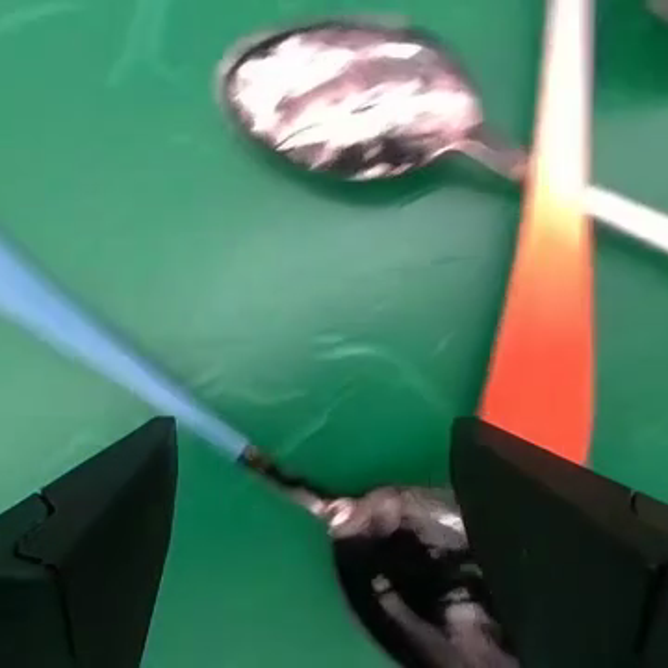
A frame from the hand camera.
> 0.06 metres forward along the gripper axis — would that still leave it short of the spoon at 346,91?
no
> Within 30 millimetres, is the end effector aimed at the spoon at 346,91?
no
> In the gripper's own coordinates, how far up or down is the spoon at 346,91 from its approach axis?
0.061 metres up
